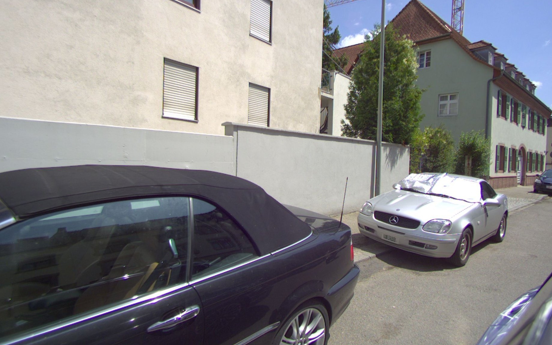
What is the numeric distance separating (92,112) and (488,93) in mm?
21148

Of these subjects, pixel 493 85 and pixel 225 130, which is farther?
pixel 493 85

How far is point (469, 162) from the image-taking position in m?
15.8

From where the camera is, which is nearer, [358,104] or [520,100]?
[358,104]

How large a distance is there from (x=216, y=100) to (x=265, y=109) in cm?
197

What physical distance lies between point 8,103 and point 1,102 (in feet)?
0.28

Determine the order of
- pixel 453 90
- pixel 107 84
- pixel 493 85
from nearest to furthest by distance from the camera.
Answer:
1. pixel 107 84
2. pixel 493 85
3. pixel 453 90

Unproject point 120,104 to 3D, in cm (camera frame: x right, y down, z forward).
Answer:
(-324, -135, 612)

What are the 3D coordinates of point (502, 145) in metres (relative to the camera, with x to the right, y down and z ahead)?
(14.92, -1.75, 19.97)

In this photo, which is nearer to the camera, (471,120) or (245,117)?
(245,117)

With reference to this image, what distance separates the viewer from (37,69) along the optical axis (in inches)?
199

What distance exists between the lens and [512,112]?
68.9 feet

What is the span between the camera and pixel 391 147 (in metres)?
9.58

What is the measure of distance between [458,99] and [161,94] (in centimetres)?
1961

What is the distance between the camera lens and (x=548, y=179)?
17.5 meters

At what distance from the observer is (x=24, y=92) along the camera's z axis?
16.2 ft

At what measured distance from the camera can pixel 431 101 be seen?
2047 cm

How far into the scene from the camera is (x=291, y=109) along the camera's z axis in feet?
33.8

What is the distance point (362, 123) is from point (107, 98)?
7.70 meters

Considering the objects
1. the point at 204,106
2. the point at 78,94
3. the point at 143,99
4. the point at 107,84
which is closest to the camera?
the point at 78,94

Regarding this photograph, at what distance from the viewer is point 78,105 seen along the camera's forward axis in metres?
5.55

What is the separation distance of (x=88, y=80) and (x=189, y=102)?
227cm

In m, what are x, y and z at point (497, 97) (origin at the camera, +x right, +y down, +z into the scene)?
(13.73, -4.46, 18.70)
